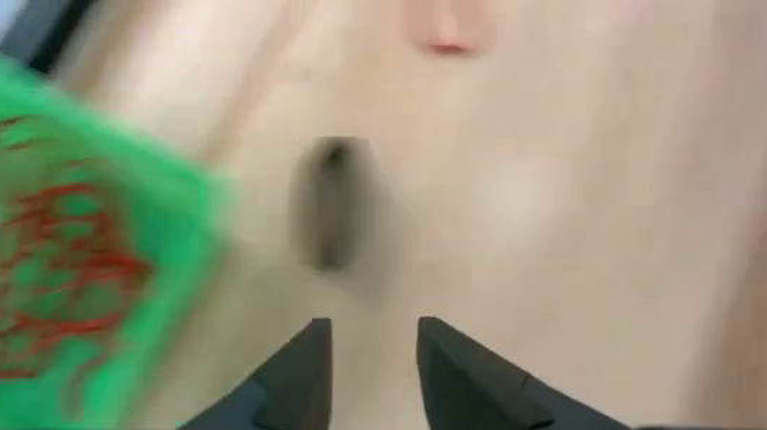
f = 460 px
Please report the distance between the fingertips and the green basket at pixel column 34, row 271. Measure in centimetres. 17.3 centimetres
